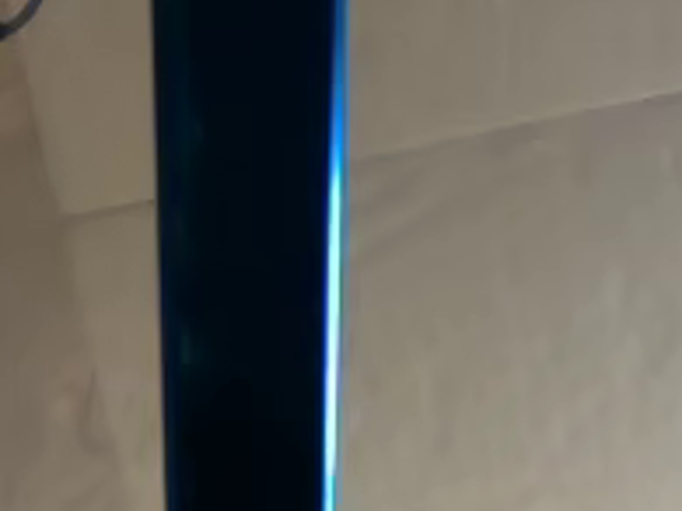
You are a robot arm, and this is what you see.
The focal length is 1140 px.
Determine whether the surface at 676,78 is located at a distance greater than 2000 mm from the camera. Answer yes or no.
no

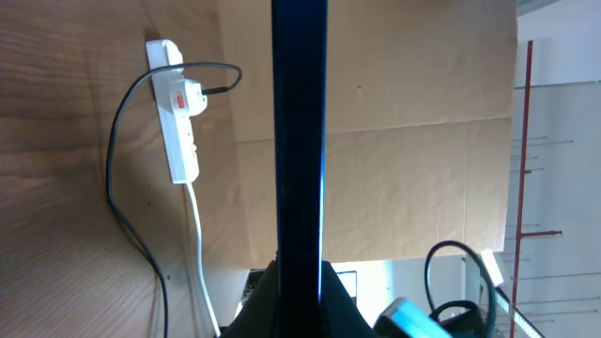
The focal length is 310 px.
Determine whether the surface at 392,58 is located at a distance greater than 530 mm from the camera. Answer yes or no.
yes

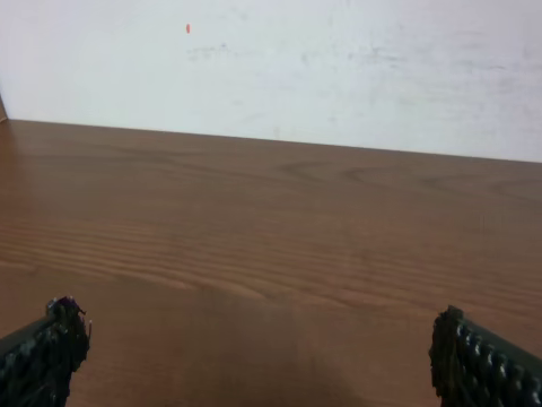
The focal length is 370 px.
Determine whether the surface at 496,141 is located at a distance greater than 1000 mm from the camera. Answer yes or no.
no

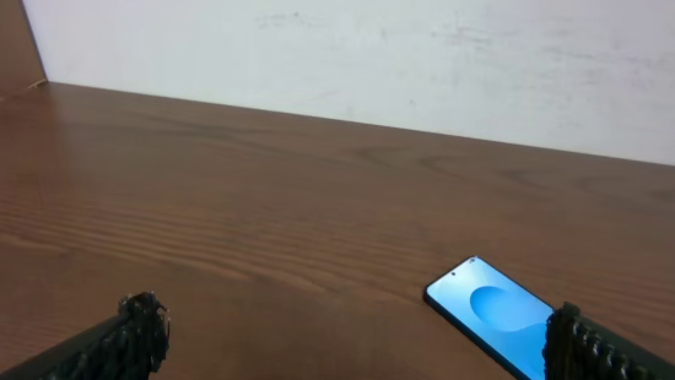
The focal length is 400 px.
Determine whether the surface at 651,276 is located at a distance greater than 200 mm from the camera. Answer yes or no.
yes

